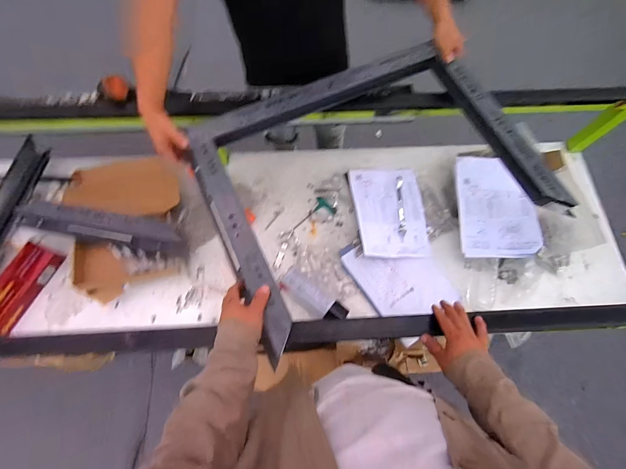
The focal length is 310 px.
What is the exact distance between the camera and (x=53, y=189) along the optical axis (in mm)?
936

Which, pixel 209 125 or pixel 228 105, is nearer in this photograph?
pixel 209 125

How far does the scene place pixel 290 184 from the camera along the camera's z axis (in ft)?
3.23

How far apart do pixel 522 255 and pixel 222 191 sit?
0.81 meters

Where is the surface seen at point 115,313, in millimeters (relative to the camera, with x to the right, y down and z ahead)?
(-543, 217, 844)

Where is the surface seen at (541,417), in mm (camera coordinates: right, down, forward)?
(309, 249, 414)

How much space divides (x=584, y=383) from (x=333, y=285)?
136.3cm

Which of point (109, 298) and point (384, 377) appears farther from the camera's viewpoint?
point (109, 298)

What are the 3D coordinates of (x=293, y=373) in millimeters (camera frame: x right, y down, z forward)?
(-44, 313, 690)

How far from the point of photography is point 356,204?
923mm

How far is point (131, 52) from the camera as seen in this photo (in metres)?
0.62

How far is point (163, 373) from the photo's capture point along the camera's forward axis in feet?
4.50

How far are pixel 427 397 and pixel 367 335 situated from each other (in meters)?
0.22

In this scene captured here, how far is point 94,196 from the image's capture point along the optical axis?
96.2cm

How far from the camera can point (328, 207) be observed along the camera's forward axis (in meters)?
0.95

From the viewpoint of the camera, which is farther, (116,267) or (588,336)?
(588,336)

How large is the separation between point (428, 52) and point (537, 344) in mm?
1360

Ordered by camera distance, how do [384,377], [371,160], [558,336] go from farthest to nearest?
[558,336] > [371,160] > [384,377]

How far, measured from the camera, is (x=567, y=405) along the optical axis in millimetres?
1396

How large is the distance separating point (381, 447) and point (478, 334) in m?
0.36

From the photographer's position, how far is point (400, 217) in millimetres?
917

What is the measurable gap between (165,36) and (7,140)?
882 mm

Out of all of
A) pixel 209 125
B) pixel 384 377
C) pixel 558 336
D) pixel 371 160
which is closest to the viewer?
pixel 384 377
